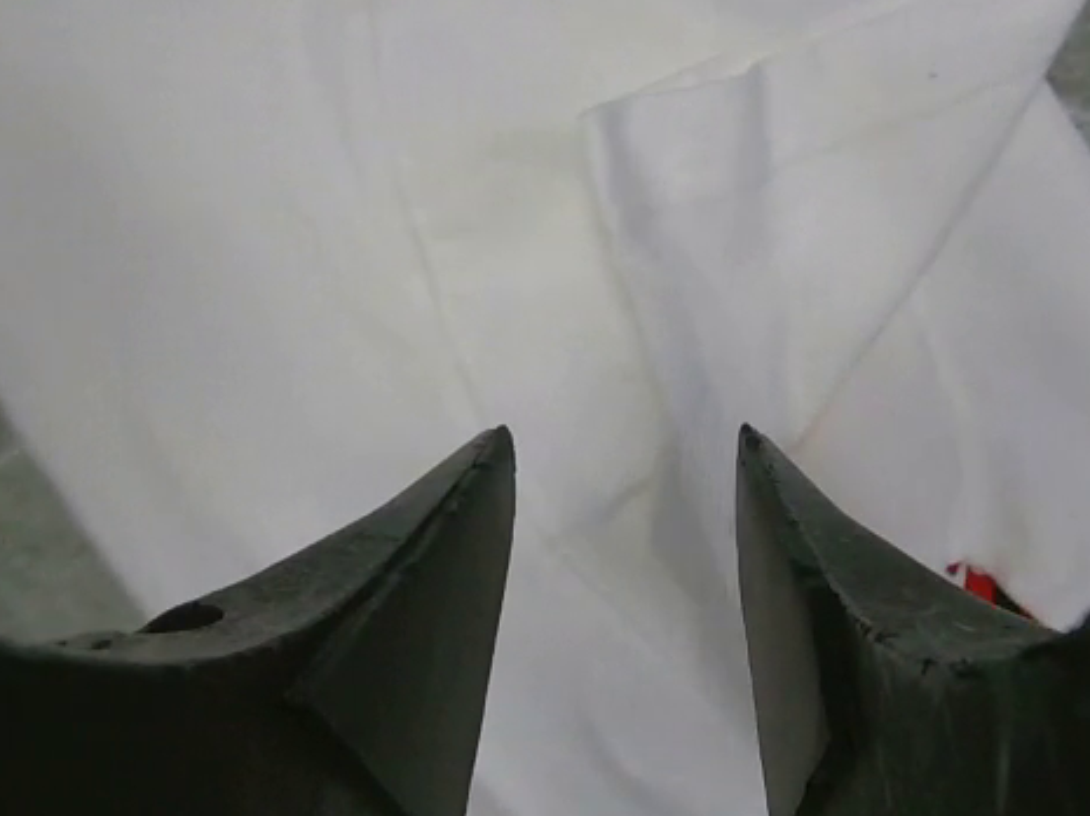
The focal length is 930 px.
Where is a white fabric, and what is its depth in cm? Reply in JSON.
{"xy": [605, 118], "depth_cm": 23.2}
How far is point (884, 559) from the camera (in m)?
0.093
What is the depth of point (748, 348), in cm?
23.9
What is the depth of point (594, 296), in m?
0.234
